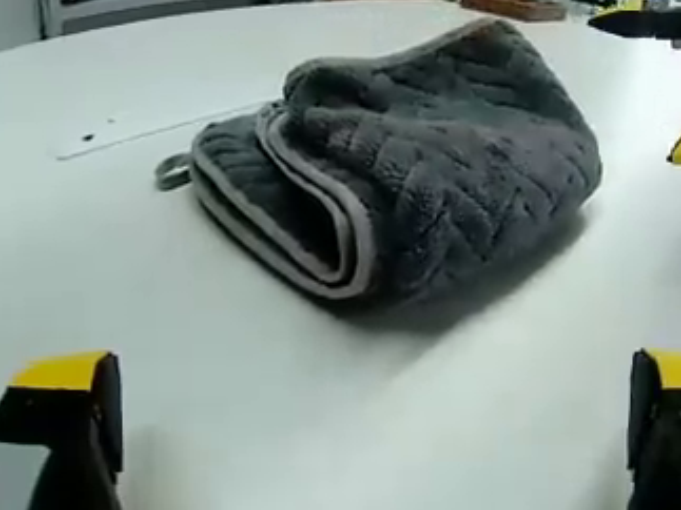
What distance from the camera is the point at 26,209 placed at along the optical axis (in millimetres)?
231

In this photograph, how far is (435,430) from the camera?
0.477 feet

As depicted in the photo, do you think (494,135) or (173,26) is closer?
(494,135)

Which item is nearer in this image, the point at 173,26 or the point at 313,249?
the point at 313,249

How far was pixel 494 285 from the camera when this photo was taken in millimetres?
206

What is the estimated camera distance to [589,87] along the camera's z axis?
52.0cm

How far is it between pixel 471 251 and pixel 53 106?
16.73 inches

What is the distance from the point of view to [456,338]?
0.589ft

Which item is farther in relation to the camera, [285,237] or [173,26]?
[173,26]

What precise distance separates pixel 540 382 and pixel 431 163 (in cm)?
10.0

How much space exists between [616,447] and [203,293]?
0.18 m

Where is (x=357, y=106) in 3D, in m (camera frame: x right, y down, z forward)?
(0.008, -0.077, 0.223)

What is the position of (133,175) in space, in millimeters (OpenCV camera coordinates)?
(-139, -47, 273)

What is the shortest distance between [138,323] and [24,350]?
0.06 meters

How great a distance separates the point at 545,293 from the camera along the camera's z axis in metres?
0.20

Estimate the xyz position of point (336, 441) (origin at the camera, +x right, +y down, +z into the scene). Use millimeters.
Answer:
(-2, 64, 142)

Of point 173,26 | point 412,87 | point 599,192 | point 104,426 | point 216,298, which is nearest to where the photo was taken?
point 104,426

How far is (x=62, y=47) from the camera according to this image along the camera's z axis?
1.984 feet

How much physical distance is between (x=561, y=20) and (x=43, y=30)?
2494 millimetres

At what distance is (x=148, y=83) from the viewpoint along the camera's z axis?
432 millimetres

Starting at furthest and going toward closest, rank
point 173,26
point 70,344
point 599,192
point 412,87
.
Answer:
point 173,26 > point 599,192 > point 412,87 > point 70,344

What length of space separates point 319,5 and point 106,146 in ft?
3.10

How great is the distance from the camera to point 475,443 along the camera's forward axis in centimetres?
14.0
